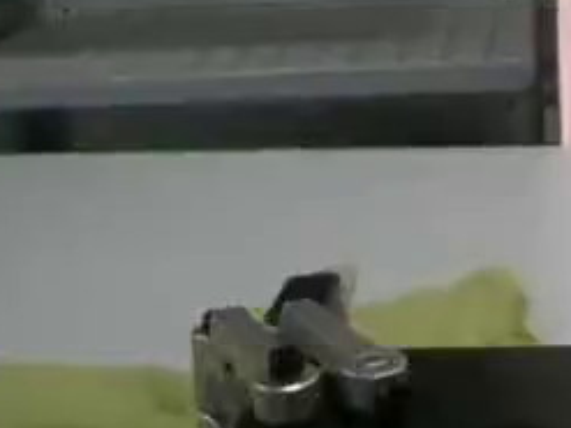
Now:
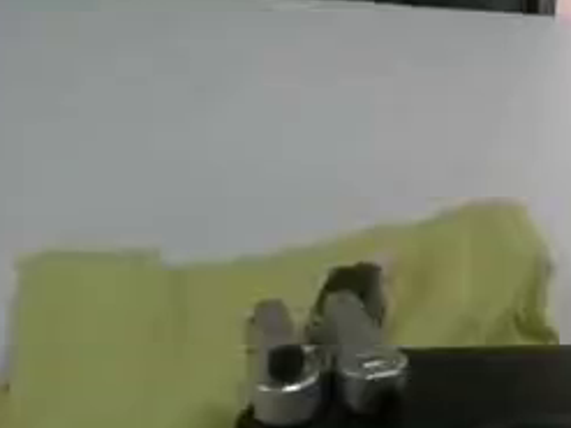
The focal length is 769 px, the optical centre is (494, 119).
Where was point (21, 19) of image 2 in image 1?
[168, 179]
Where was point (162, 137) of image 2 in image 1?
[281, 247]
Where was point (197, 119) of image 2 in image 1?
[301, 233]
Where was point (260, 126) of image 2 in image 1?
[343, 235]
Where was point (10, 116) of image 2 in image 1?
[180, 242]
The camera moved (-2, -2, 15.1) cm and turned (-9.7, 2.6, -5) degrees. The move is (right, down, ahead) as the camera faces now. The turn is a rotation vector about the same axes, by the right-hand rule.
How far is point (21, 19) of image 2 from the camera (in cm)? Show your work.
In image 1: (168, 179)
Lens distortion: small
Corrected for the turn = (168, 179) rotated by (9.7, -2.6, 5) degrees = (126, 18)
Disparity in x = 126 - 21 = 105 px
Pixels from centre = 126 - 494 = -368 px
Depth = (focal length · move right - pixels from centre · move ahead) / disparity = (769 · (-2) - (-368) · 15.1) / 105 = (-1538 - (-5556.8)) / 105 = 4018.8 / 105 = 38.3 cm
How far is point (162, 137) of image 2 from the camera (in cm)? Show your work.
In image 1: (281, 247)
Lens distortion: small
Corrected for the turn = (281, 247) rotated by (9.7, -2.6, 5) degrees = (241, 96)
Disparity in x = 241 - 162 = 79 px
Pixels from centre = 241 - 494 = -253 px
Depth = (focal length · move right - pixels from centre · move ahead) / disparity = (769 · (-2) - (-253) · 15.1) / 79 = (-1538 - (-3820.3)) / 79 = 2282.3 / 79 = 28.9 cm
